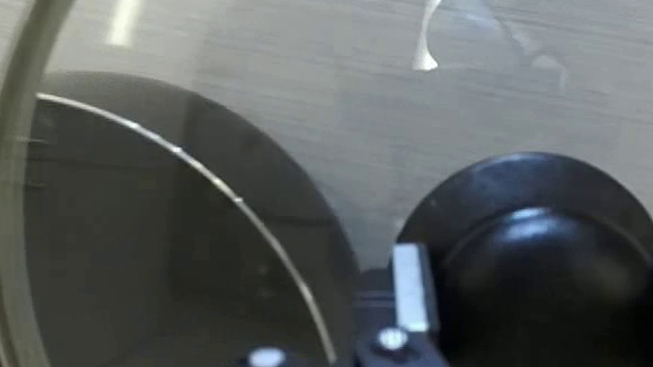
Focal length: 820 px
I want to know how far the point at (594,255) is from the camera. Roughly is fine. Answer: 6 in
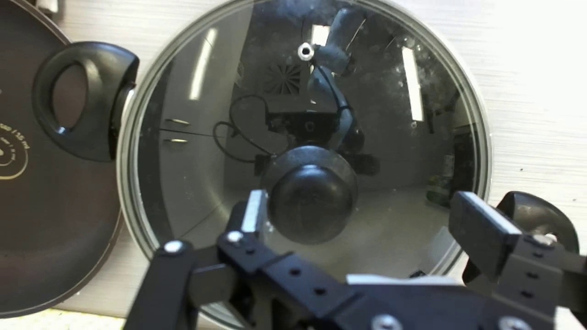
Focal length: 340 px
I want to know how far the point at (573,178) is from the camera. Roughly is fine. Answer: 13 in
